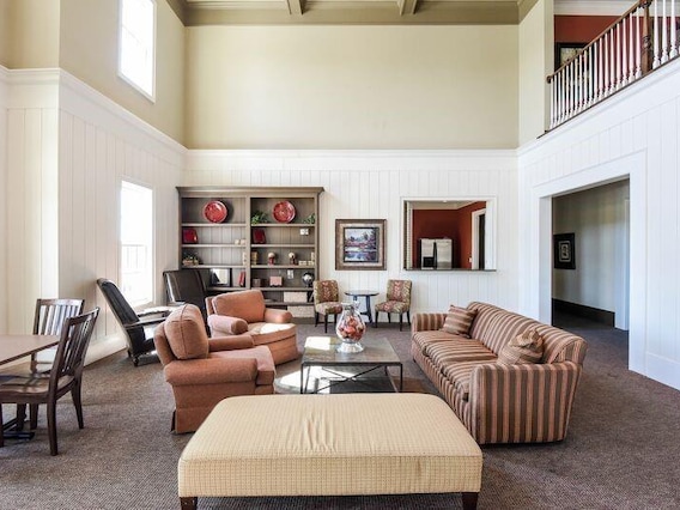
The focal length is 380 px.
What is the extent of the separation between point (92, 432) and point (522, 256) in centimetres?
666

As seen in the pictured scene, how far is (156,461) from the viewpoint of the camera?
2477mm

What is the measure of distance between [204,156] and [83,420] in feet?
16.9

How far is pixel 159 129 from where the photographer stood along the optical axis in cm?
617

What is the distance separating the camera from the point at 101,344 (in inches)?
186

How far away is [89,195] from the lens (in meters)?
4.57

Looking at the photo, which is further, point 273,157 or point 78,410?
point 273,157

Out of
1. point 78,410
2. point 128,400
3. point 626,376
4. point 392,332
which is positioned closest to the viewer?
point 78,410

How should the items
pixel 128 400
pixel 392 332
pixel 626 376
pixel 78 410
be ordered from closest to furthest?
1. pixel 78 410
2. pixel 128 400
3. pixel 626 376
4. pixel 392 332

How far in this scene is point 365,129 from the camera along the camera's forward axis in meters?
7.11

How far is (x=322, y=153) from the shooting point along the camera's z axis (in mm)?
6955

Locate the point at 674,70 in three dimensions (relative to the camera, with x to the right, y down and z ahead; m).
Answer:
(3.31, -1.83, 3.73)

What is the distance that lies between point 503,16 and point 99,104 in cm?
688

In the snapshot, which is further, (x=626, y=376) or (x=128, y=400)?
(x=626, y=376)

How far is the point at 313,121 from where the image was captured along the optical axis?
23.3ft

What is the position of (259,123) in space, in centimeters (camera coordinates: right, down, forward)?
(-150, -244, 708)

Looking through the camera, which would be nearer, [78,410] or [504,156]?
[78,410]

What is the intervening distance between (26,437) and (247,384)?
155cm

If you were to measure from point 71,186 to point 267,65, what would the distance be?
4.23m

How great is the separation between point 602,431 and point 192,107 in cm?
755

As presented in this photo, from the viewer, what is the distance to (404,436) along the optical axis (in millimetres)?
1922

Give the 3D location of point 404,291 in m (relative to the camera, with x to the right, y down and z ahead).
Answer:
(1.14, 0.65, 6.74)

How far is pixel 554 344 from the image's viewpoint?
2.77 metres
